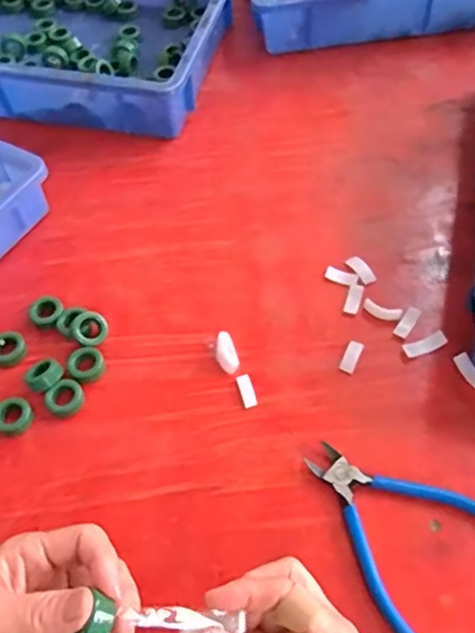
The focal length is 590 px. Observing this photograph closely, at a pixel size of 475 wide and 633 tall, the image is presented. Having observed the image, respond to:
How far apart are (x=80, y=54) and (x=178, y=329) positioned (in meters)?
0.431

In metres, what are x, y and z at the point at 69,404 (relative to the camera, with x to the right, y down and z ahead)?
(-0.139, 0.074, 0.499)

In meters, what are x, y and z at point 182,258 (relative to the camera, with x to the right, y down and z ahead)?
(-0.053, -0.055, 0.577)

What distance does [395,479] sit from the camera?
1.455 ft

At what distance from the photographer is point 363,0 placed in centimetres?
69.6

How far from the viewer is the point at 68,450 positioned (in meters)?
0.480

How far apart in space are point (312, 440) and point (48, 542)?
217mm

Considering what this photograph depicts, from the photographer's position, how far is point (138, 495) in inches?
18.03

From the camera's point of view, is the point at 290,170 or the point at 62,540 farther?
the point at 290,170

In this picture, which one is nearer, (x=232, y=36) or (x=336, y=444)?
(x=336, y=444)

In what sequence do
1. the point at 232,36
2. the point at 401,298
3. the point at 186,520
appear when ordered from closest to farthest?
the point at 186,520 < the point at 401,298 < the point at 232,36

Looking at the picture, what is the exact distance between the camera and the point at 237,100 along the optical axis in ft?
2.319

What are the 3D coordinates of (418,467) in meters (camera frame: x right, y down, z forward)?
(0.141, 0.118, 0.454)

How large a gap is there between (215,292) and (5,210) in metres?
0.209

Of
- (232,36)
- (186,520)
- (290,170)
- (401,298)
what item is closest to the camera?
(186,520)

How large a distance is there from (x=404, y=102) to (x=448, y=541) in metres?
0.481

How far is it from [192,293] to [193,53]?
10.96 inches

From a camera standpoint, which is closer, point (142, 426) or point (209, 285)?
point (142, 426)

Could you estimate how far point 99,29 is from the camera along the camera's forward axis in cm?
79.6

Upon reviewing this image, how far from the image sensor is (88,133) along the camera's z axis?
707mm

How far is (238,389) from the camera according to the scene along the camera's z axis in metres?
0.503

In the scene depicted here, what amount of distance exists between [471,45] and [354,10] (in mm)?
156

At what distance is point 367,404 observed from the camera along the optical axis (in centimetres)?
48.5
